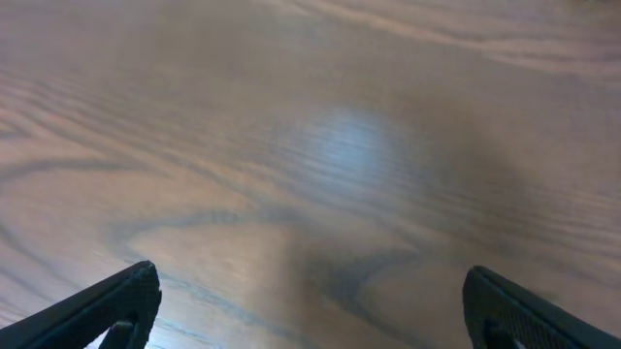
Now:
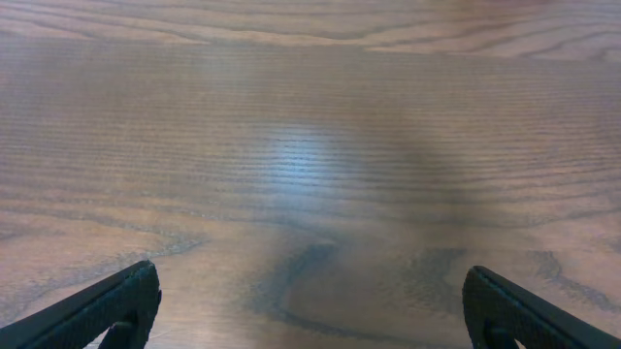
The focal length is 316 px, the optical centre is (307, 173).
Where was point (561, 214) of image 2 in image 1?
out of view
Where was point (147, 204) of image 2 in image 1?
[243, 169]
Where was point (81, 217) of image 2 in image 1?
[182, 167]
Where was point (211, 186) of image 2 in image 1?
[304, 165]
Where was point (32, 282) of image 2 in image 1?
[137, 217]
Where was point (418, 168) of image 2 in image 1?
[520, 195]
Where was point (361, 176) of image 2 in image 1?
[456, 190]
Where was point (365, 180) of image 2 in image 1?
[459, 195]
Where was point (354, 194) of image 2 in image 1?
[446, 207]
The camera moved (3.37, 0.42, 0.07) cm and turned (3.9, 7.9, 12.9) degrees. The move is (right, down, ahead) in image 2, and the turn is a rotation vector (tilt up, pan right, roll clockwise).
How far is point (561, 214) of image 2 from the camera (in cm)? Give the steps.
Match in image 1: out of view, so can't triangulate
Depth by eye ≈ 20.8 cm
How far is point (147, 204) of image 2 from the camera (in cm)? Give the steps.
Match in image 1: (243, 169)
Lens distortion: small
With the camera's turn undone = (243, 169) rotated by (-3.9, -7.9, -12.9) degrees = (199, 211)
Shift in x = 199 − 147 = 52 px
Pixels from centre = 199 − 307 = -108 px
Depth = (focal length × move right − pixels from centre × move ahead) / shift = (316 × 3.37 − (-108) × 0.07) / 52 = (1064.92 − (-7.56)) / 52 = 1072.48 / 52 = 20.6 cm
